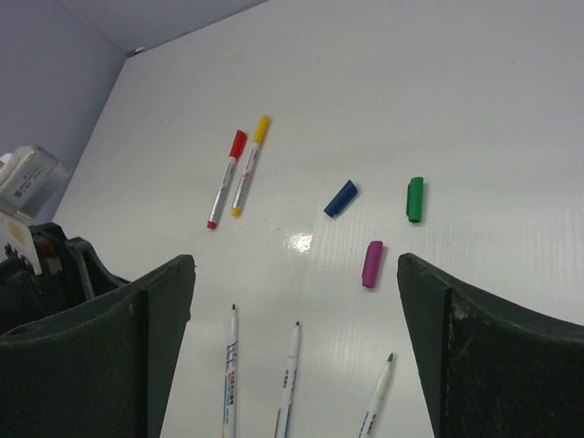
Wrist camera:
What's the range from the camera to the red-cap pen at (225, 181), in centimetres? approximately 46.4 centimetres
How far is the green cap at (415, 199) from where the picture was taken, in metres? approximately 0.320 metres
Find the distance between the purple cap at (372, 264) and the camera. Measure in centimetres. approximately 31.7 centimetres
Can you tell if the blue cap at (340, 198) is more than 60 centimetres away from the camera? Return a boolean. false
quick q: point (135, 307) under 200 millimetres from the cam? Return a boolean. true
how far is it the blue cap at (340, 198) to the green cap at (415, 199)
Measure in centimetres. approximately 7.5 centimetres
